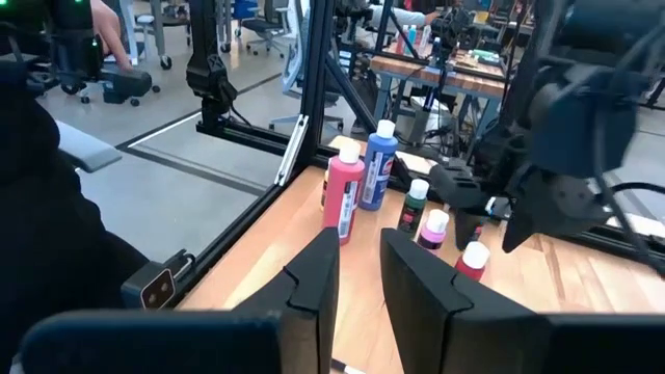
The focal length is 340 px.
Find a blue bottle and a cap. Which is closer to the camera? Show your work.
Blue bottle: pixel (381, 143), depth ≈ 55.6 cm
Cap: pixel (476, 252), depth ≈ 40.7 cm
Compare the depths: 40.7 < 55.6
Closer: cap
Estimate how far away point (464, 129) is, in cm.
271.2
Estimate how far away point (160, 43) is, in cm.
349.9
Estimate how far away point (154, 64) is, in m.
3.667
